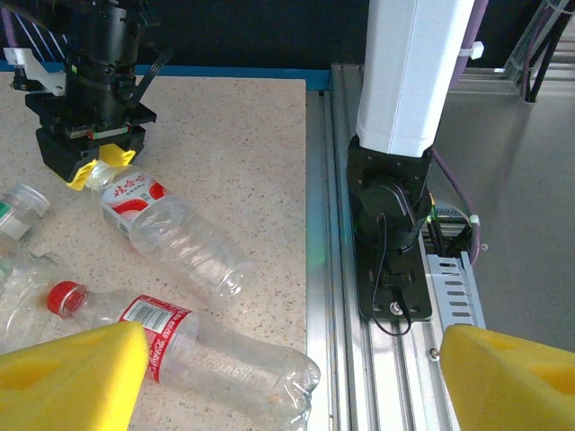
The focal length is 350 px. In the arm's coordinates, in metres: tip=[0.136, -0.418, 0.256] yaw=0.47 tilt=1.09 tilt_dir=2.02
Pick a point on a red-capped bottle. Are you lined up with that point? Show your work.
Red-capped bottle: at (225, 355)
Going straight down, the gripper lands at: (285, 422)
Error right in the picture: about -0.048 m
Error up in the picture: about 0.045 m
Picture right, in the arm's axes = (cos(yaw), sin(yaw)) = (cos(0.47), sin(0.47)) = (0.892, 0.453)
Picture up, in the arm's axes = (-sin(yaw), cos(yaw)) = (-0.453, 0.892)
Move = error right * picture right + error up * picture up = -0.048 * (0.892, 0.453) + 0.045 * (-0.453, 0.892) = (-0.063, 0.018) m
New position = tip + move = (0.136, -0.418) + (-0.063, 0.018) = (0.073, -0.400) m
Length of the move = sqrt((-0.063)^2 + 0.018^2) = 0.066 m
Lined up (within 0.02 m)? 0.066 >= 0.02, so no
